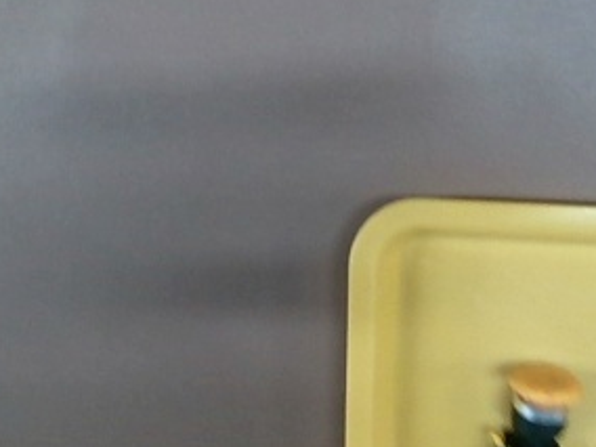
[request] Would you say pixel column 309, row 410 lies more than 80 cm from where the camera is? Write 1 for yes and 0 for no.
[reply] 0
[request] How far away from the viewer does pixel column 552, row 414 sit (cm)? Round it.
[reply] It's about 41 cm away.
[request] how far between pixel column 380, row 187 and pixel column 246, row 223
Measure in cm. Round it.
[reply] I'd say 8 cm.
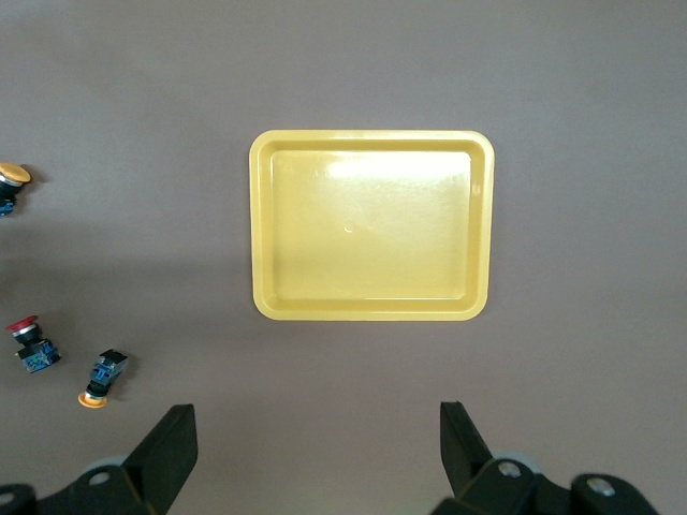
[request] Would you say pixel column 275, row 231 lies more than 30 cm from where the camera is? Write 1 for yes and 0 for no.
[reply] 1
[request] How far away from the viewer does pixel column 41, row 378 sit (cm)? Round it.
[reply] It's about 65 cm away.
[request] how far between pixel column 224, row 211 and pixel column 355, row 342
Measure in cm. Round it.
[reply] I'd say 27 cm.
